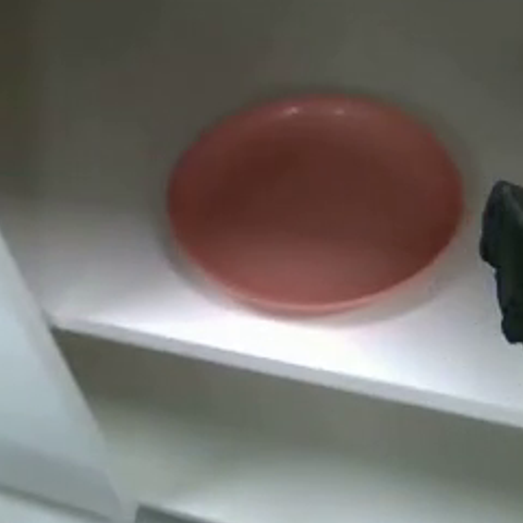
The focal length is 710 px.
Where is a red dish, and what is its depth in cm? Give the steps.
Position in the image: (317, 205)
Opposite edges: (168, 204), (463, 204)
Span in the image = 463 - 168 = 295 px
Actual span ≈ 16.7 cm
Distance = focal length · actual span / span in the image = 710 · 16.7 / 295 = 40.2 cm
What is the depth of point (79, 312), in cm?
43.0
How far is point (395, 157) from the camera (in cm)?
43.2
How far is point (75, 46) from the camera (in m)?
0.573
